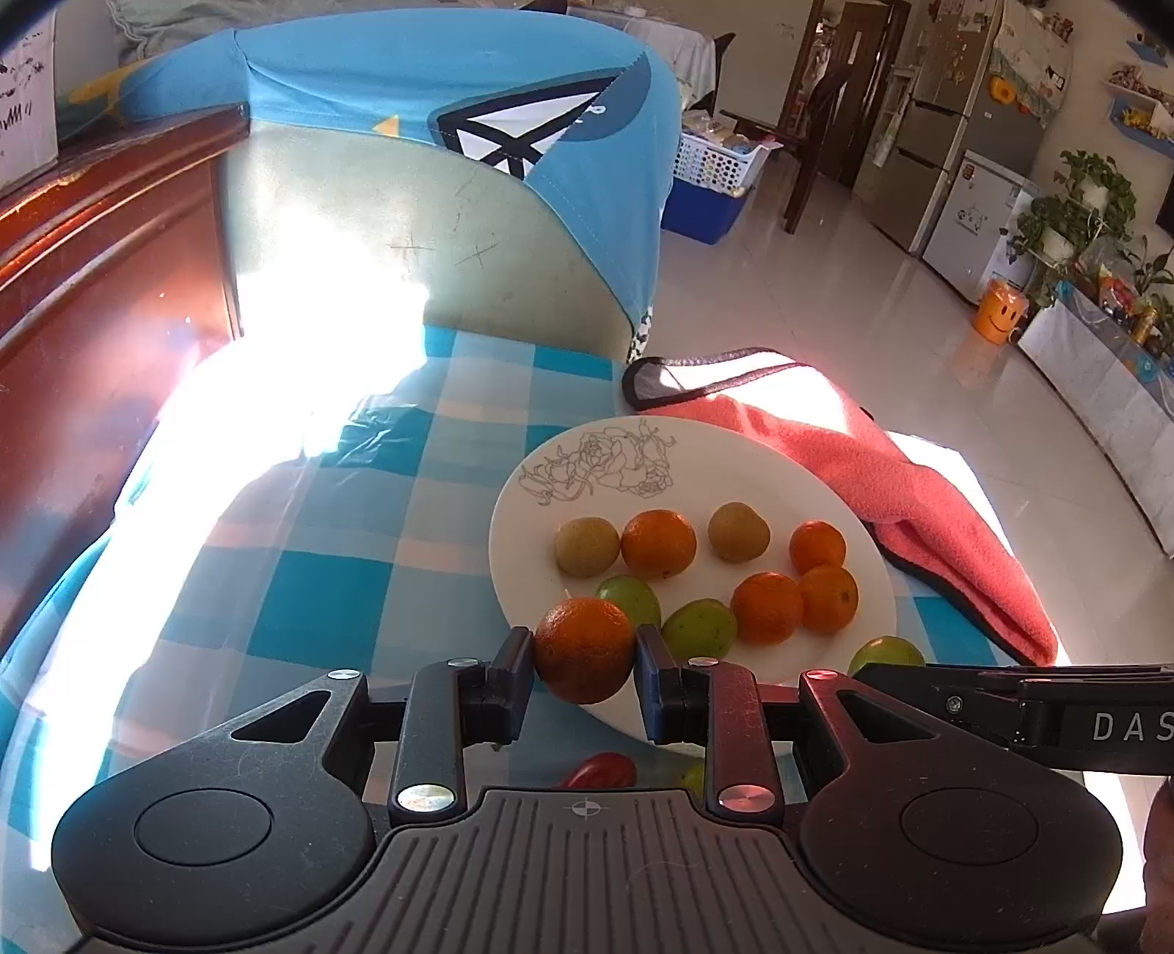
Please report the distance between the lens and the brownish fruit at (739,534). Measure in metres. 0.260
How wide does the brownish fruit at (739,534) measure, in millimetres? 31
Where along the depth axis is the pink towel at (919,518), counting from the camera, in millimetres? 278
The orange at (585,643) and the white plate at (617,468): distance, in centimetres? 17.2
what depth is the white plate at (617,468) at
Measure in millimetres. 300
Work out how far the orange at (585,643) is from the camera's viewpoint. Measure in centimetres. 13.9
